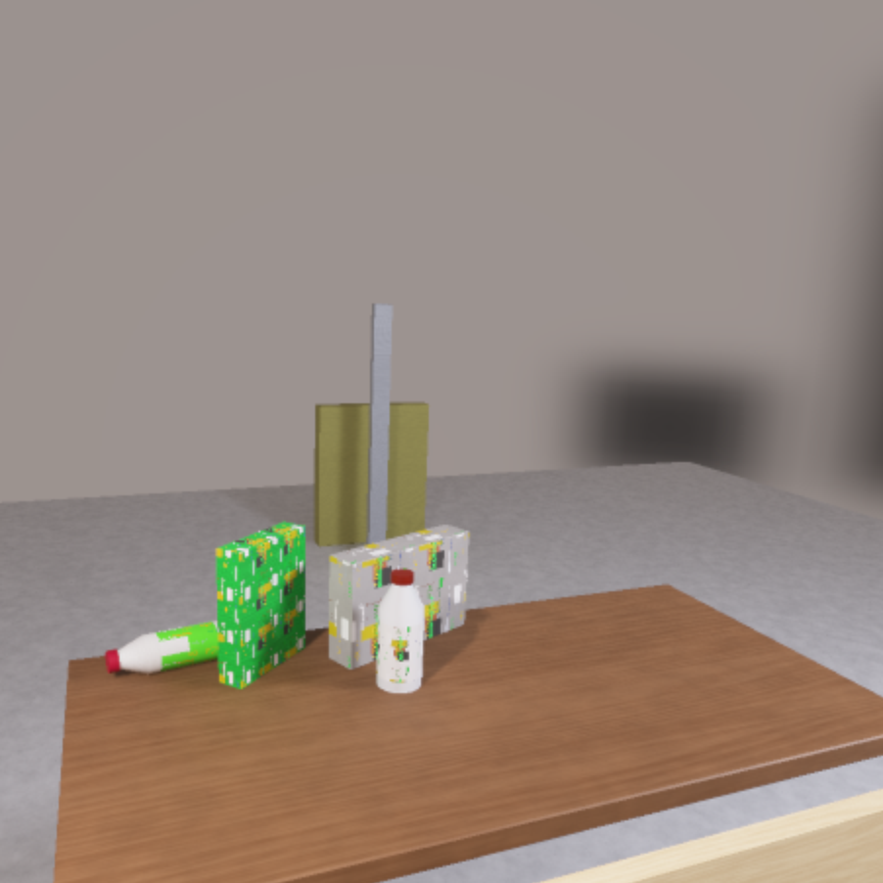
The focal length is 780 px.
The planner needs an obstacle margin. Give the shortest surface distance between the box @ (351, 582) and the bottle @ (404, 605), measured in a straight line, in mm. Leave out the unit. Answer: 37
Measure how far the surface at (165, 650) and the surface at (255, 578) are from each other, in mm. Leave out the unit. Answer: 162
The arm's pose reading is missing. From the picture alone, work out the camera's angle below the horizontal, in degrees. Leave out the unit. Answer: 11
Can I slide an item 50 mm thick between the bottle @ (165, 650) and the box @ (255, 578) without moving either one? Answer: nope
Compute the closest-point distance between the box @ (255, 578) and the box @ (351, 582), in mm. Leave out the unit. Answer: 45
